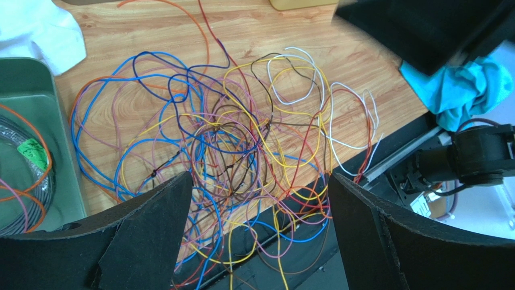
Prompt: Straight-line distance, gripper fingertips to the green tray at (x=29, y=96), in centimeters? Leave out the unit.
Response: 24.1

